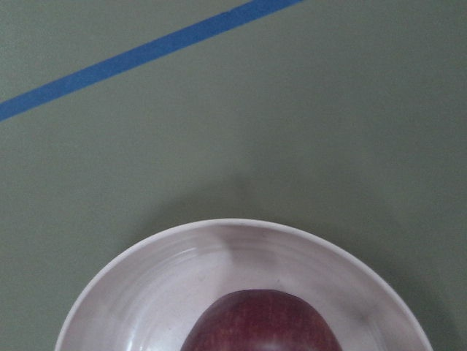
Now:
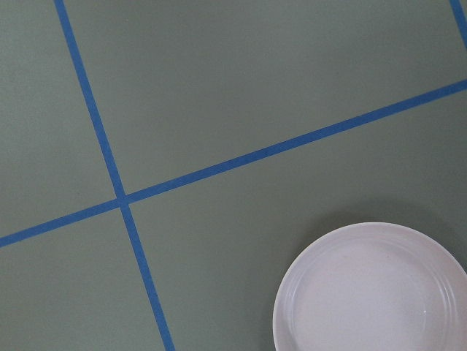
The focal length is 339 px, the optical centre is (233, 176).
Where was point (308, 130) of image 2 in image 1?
[131, 43]
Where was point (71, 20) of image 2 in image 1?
out of view
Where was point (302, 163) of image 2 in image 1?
[122, 107]
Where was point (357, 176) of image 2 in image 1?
[223, 130]
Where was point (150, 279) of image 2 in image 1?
out of view
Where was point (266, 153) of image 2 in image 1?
[59, 91]
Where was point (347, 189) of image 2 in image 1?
[204, 154]
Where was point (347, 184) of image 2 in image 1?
[204, 145]
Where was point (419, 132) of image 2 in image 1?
[343, 39]
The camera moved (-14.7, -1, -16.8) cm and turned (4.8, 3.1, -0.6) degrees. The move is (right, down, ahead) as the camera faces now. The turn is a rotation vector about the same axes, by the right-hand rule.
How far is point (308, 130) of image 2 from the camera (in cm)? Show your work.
Same point in image 1: (131, 43)
Lens distortion: small
With the camera's turn undone = (131, 43) rotated by (-4.8, -3.1, 0.6) degrees = (115, 72)
Shift in x = 115 − 308 = -193 px
Pixels from centre = 115 − 233 = -118 px
Depth = (focal length × move right − pixels from centre × move ahead) ÷ shift = (339 × (-14.7) − (-118) × (-16.8)) ÷ (-193) = (-4983.3 − 1982.4) ÷ (-193) = -6965.7 ÷ (-193) = 36.1 cm
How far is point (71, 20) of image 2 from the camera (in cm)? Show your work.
Same point in image 1: out of view, so can't triangulate
Depth by eye ≈ 37.6 cm
